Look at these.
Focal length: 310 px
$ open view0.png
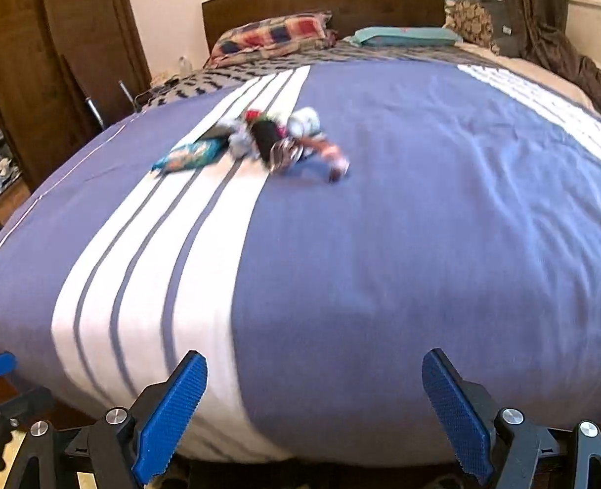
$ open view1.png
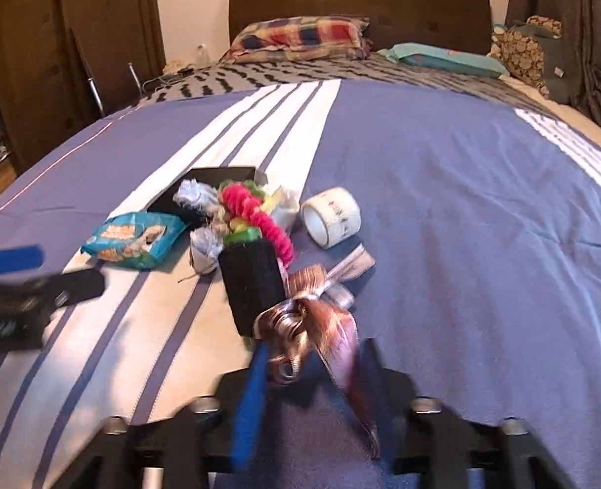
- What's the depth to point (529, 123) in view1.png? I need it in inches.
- 20.3 in
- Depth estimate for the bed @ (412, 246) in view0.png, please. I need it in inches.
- 7.0 in
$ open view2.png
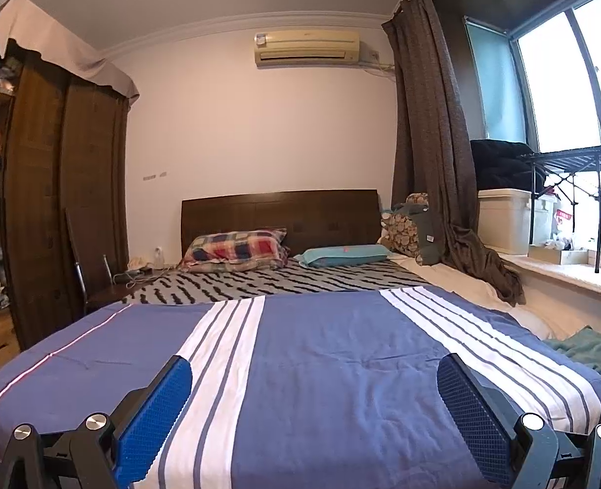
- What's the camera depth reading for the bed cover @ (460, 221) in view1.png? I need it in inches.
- 8.2 in
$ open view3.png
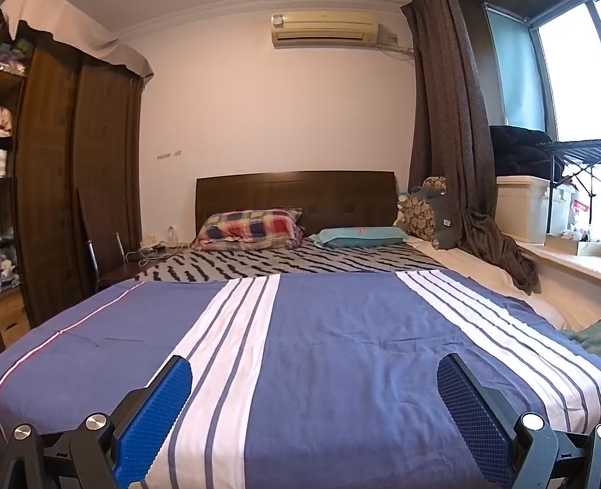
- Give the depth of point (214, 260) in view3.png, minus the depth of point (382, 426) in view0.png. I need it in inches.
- 56.2 in
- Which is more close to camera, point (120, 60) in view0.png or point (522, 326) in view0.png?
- point (522, 326) in view0.png
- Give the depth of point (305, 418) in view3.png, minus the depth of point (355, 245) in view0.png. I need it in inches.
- 7.1 in
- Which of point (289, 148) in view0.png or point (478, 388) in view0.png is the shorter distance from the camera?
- point (478, 388) in view0.png
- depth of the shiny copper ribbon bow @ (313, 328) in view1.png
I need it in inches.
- 4.5 in
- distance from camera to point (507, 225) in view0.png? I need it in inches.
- 7.0 in
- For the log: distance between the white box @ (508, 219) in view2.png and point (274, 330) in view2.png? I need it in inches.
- 45.8 in
